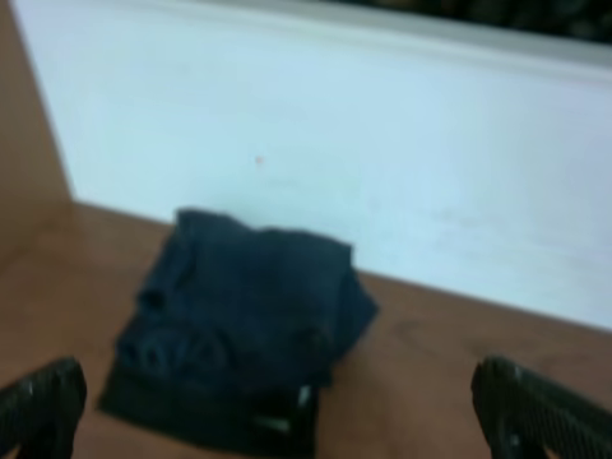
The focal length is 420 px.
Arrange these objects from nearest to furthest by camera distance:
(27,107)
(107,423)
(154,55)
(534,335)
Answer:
(107,423)
(154,55)
(27,107)
(534,335)

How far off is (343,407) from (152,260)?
0.37 meters

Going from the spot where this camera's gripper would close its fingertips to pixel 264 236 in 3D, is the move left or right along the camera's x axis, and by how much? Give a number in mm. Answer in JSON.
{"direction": "left", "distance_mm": 52}

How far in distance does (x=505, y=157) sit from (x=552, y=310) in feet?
0.95

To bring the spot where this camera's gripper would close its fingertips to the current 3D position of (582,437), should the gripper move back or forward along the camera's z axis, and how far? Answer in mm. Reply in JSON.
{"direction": "back", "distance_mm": 30}

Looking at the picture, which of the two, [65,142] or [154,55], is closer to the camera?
[154,55]

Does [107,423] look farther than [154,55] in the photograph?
No

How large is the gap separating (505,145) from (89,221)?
2.176 ft

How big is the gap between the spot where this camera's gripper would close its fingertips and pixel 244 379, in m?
0.36

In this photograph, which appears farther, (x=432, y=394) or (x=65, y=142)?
(x=65, y=142)

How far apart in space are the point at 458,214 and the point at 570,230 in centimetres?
14.4

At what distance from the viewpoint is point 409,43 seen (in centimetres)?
47.2

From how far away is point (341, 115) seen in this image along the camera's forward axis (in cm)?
54.2

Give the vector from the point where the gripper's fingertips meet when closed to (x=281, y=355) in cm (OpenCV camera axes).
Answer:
(-2.0, 10.0, 34.6)

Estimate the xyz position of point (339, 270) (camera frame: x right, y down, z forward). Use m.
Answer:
(0.044, 0.055, 0.554)

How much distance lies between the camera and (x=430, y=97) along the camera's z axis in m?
0.51

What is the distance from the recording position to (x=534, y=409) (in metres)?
0.08

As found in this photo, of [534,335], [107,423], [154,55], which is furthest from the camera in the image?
[534,335]

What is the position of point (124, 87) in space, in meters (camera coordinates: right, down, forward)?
(-0.261, -0.204, 0.578)

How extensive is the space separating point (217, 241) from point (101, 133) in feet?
0.93

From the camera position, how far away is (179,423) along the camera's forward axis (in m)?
0.46

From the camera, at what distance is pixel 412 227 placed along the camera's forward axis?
2.055 feet

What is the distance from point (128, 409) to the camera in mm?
466

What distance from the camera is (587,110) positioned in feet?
1.58

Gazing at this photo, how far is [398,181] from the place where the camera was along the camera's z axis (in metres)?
0.58

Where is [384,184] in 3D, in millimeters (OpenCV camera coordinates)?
(109, -63, 590)

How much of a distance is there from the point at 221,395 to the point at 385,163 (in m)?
0.36
